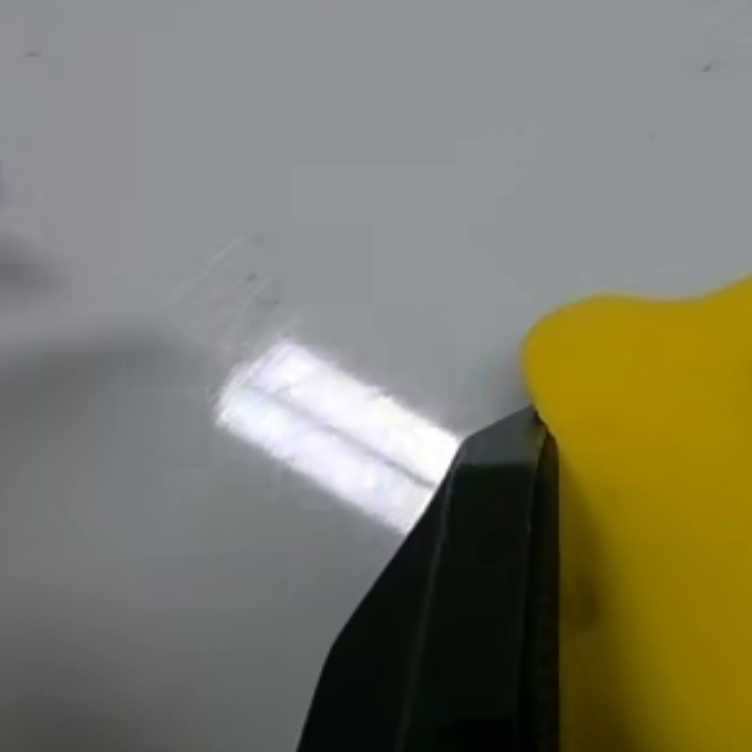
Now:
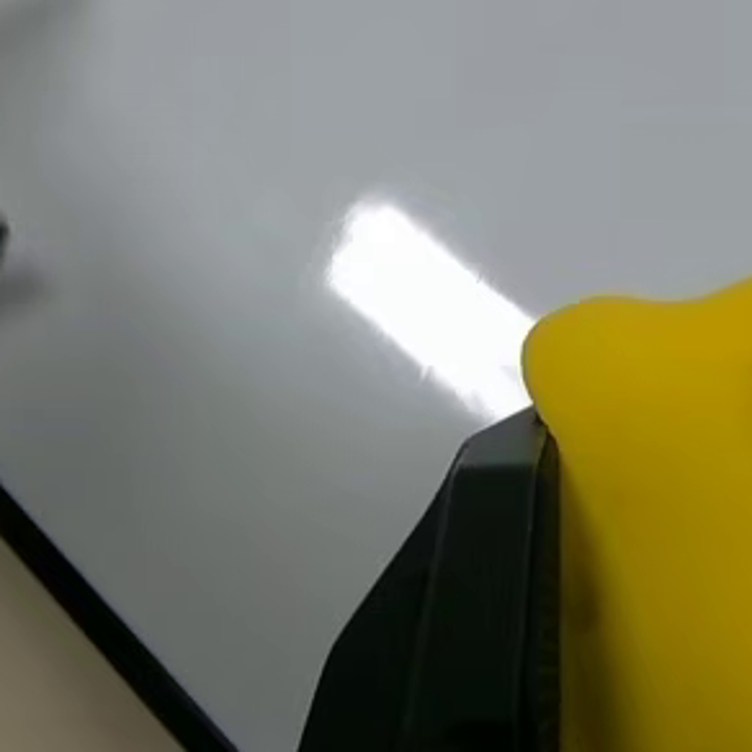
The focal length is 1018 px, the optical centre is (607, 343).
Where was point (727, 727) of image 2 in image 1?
moved
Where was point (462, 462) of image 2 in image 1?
on the gripper
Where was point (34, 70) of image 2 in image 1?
out of view
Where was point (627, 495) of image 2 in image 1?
moved
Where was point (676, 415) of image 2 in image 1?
moved
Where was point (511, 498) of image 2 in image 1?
on the gripper
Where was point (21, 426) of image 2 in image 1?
out of view
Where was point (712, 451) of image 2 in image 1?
moved
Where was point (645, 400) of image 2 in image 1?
moved
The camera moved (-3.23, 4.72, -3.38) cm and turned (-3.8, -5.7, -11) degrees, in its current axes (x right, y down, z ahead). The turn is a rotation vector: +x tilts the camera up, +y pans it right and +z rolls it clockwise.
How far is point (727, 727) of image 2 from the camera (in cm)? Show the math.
In image 1: it moved, so can't triangulate
Estimated depth: about 7.4 cm
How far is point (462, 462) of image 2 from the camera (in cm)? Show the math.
In image 1: it moves with the camera, so can't triangulate
Estimated depth: about 8.3 cm
